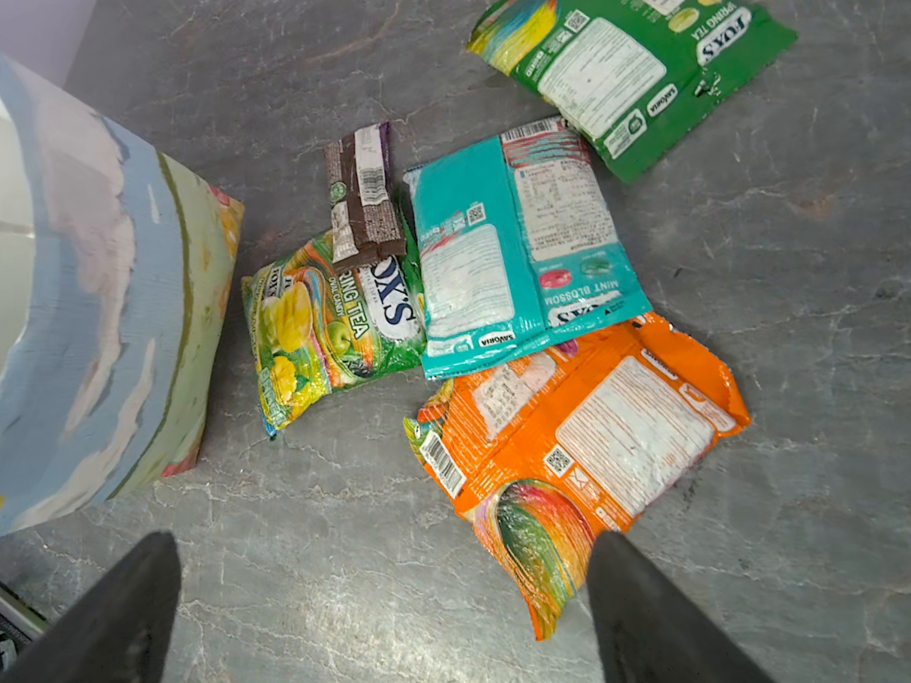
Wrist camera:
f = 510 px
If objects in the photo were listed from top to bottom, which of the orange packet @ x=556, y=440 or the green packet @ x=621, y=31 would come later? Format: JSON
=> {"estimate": "the orange packet"}
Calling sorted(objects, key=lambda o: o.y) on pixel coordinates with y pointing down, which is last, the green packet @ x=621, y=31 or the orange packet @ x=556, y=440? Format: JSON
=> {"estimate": "the orange packet"}
